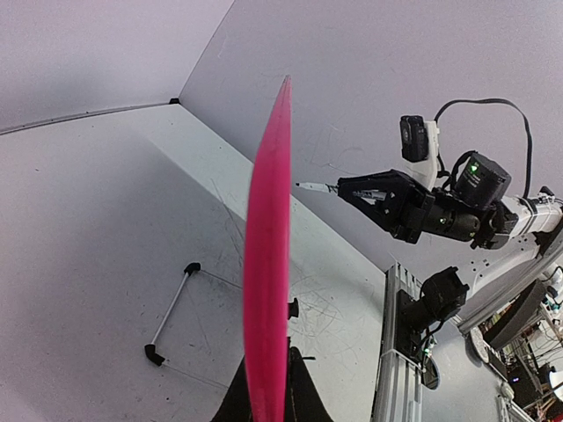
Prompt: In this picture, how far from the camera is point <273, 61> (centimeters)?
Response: 66.3 cm.

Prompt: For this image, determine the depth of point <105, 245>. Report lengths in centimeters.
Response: It's 33.5 cm away.

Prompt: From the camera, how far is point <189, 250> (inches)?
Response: 16.4 in or so.

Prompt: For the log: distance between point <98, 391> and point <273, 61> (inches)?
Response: It comes to 27.8 in.

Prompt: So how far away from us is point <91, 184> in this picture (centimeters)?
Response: I'd say 38.9 cm.

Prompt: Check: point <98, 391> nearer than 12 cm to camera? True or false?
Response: false

